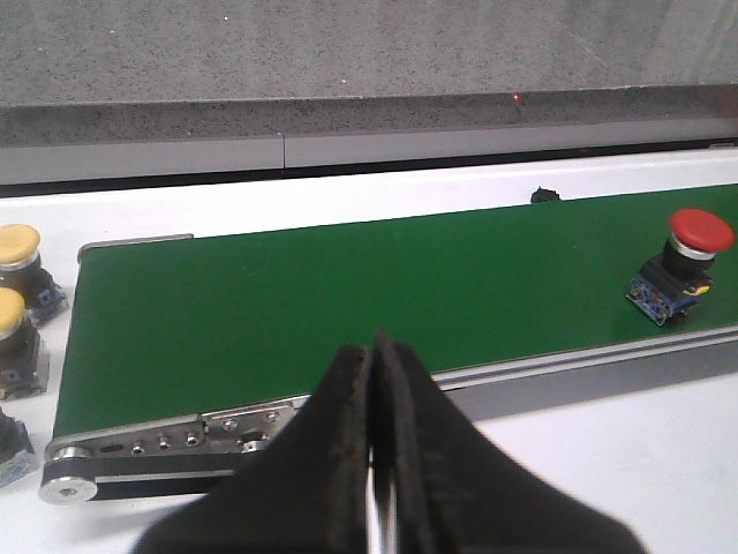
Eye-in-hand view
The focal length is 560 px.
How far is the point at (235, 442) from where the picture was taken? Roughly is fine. Approx. 33 centimeters
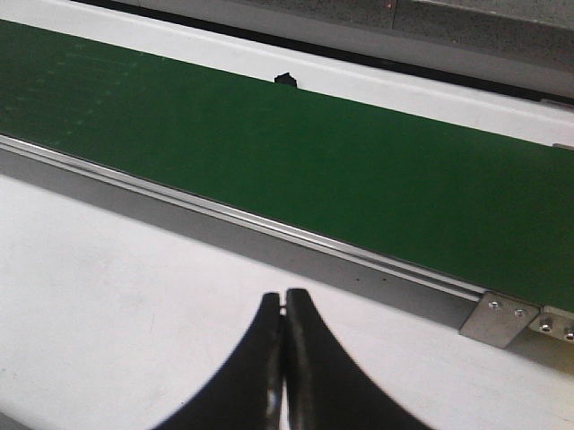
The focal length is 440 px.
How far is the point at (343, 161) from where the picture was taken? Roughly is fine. Approx. 36 centimeters
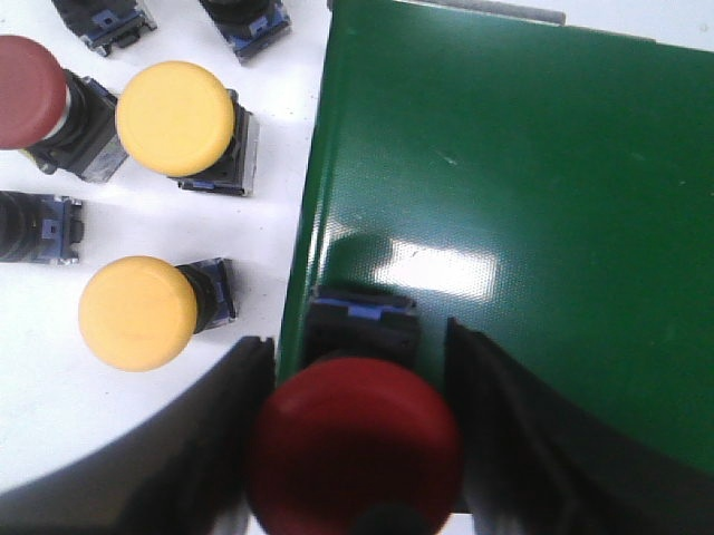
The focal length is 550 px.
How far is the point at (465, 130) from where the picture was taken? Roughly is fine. Approx. 19 centimeters
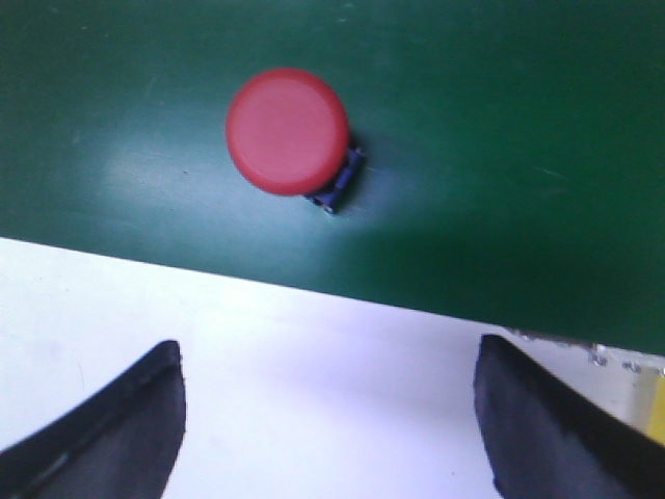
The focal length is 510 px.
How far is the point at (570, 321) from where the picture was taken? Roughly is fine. Approx. 22 centimeters
